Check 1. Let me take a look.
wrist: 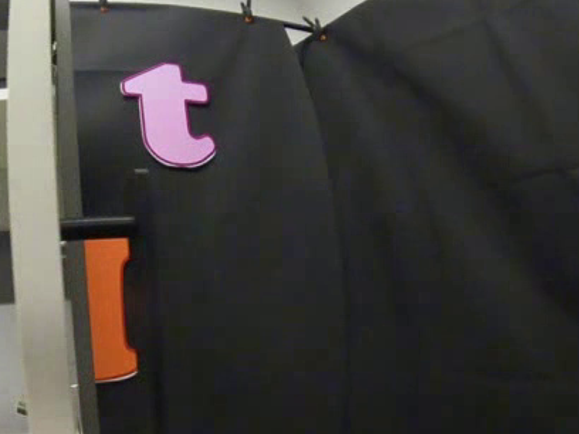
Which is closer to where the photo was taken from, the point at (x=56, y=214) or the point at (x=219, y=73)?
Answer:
The point at (x=56, y=214).
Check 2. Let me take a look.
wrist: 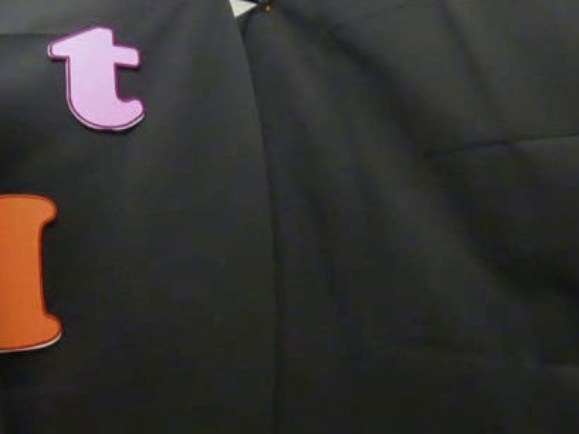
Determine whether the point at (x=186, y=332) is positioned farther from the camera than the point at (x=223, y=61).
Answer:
No.
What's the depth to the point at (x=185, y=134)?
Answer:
About 968 millimeters.
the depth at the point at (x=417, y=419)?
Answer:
About 739 millimeters.
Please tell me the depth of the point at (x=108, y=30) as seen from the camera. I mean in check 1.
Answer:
About 1000 millimeters.
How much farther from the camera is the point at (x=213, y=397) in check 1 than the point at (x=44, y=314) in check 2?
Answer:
136 millimeters.
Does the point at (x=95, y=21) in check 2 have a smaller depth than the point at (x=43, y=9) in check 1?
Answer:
No.
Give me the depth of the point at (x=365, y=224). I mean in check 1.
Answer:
About 1070 millimeters.
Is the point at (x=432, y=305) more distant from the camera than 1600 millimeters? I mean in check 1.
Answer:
No.
